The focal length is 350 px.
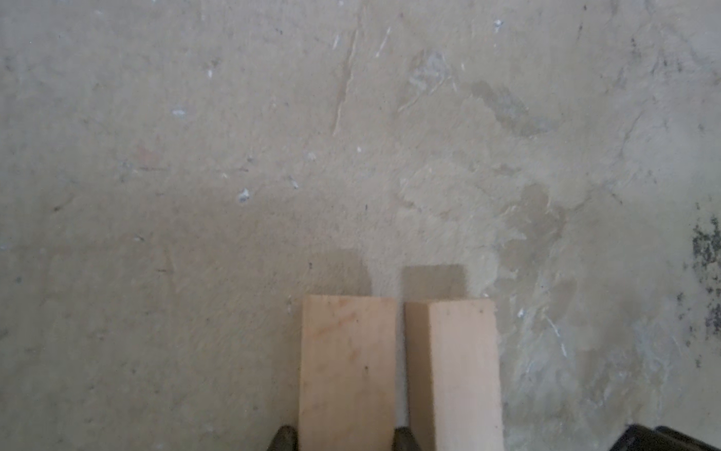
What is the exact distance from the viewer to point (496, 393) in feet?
0.35

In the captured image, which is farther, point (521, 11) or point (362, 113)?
point (521, 11)

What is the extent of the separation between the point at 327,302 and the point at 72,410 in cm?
6.5

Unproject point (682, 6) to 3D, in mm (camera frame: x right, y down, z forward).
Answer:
(173, -109, 205)

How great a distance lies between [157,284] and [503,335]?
0.12 metres

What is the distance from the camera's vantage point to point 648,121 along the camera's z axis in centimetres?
18.0

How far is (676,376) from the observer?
0.540 ft

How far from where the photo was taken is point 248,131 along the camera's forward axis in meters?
0.10

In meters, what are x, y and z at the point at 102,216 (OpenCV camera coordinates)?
(-0.066, -0.002, 0.085)

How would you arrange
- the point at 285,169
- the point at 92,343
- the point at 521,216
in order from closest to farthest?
the point at 92,343 → the point at 285,169 → the point at 521,216

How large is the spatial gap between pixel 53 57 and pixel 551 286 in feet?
0.57

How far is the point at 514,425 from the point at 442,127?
0.10m

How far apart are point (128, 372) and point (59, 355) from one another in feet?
0.05

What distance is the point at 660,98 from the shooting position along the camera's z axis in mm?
186

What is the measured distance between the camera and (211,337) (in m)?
0.09

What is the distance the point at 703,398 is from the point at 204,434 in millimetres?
225

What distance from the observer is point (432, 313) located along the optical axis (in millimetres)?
101

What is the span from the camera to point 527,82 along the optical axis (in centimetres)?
15.1

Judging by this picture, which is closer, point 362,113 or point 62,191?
point 62,191

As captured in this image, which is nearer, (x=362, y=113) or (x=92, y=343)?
(x=92, y=343)

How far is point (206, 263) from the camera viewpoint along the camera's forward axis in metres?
0.09

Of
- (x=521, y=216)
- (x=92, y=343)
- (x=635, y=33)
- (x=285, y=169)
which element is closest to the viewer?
(x=92, y=343)

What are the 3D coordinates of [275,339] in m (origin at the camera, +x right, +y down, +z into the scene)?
(-0.025, 0.031, 0.097)
